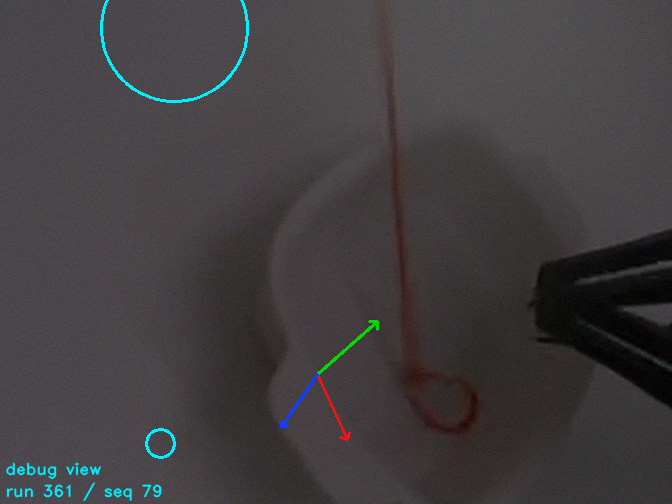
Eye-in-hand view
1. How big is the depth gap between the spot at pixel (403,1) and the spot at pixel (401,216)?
Approximately 9.6 centimeters.
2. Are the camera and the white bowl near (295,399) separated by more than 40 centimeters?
no
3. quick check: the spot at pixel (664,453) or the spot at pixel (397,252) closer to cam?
The spot at pixel (397,252) is the nearer one.
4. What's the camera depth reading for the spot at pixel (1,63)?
29.3 centimeters from the camera.
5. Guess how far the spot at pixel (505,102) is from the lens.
The depth is 51.3 centimeters.
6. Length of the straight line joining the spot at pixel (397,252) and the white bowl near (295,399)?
That's roughly 13.5 centimeters.
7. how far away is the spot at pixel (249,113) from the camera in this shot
It's roughly 36.3 centimeters from the lens.
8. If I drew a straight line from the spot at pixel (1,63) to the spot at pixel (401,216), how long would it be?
Close to 18.5 centimeters.
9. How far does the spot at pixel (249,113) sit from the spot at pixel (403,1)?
approx 16.8 centimeters
